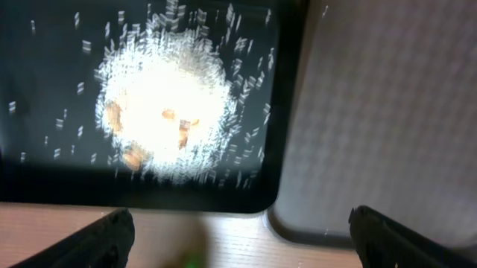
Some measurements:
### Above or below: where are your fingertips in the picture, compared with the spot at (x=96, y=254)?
above

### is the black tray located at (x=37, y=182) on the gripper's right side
no

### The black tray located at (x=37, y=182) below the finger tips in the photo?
no

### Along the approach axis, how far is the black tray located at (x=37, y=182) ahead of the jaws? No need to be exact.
roughly 11cm

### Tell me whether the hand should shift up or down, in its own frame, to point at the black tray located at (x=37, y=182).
down

